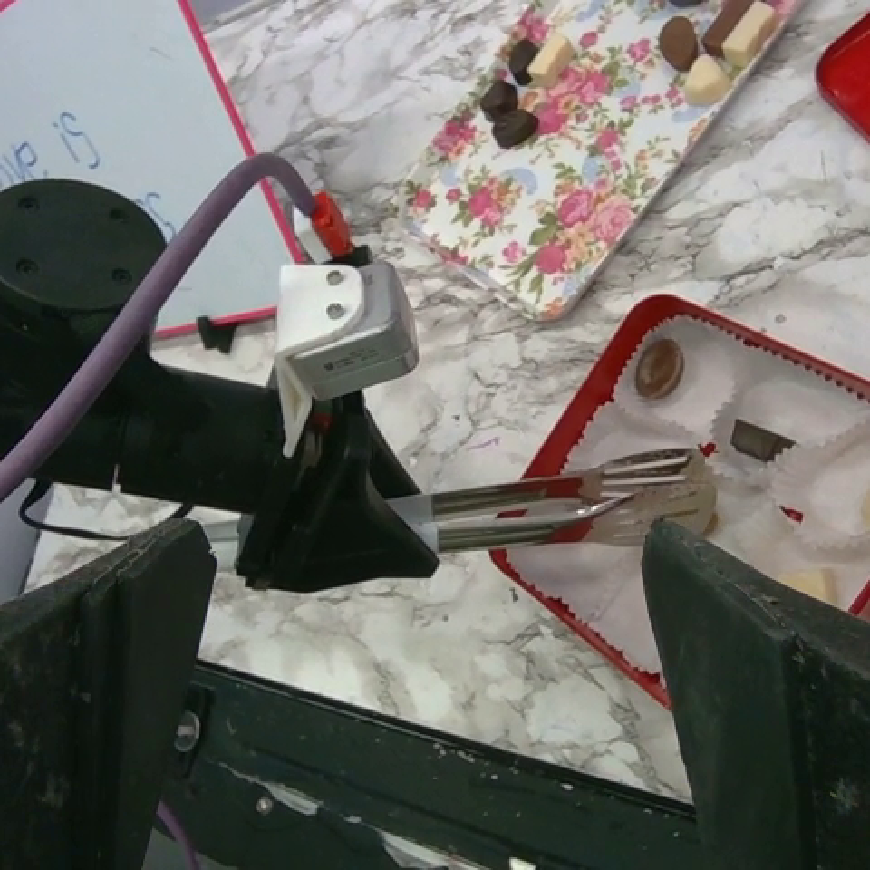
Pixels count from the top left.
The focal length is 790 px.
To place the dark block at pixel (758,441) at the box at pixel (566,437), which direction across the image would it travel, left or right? Left
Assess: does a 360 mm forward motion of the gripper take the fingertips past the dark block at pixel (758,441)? Yes
